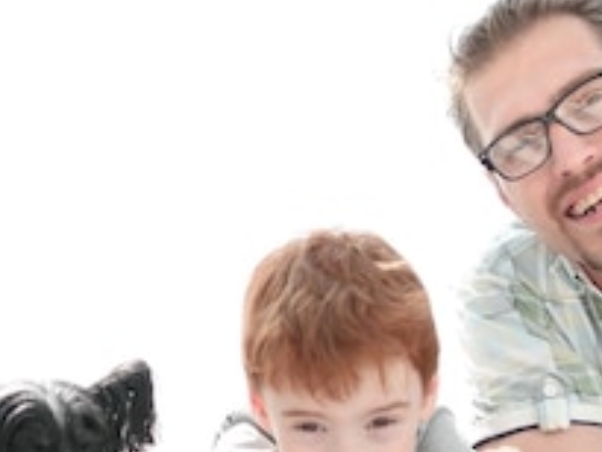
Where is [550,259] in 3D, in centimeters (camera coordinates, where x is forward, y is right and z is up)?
(240, 41, -6)

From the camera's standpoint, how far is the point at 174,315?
14.6 ft

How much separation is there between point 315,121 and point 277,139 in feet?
0.52

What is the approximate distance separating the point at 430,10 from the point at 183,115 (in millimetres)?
988

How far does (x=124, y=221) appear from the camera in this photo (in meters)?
4.44

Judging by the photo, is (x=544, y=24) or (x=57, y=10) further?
(x=57, y=10)

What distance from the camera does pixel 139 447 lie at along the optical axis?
7.35 ft

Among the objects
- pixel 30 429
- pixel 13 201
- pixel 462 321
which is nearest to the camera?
pixel 30 429

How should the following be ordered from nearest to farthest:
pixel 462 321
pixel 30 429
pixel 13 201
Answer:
pixel 30 429 < pixel 462 321 < pixel 13 201

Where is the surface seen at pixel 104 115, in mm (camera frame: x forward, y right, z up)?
(4483, -626, 351)

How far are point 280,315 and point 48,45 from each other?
264 cm

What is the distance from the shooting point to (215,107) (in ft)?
15.2

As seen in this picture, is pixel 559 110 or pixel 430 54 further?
pixel 430 54

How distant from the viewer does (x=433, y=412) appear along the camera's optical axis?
225 centimetres

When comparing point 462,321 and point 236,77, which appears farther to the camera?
point 236,77

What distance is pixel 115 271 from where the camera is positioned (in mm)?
4432

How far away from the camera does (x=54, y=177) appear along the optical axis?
4.38 meters

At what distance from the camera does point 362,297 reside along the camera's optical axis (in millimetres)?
2060

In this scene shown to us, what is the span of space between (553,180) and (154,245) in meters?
2.32

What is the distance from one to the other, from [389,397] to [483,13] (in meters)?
0.77

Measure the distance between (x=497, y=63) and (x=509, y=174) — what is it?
19cm

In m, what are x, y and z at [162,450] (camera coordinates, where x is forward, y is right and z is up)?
(4.46, -0.44, -0.72)

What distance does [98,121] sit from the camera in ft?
14.7
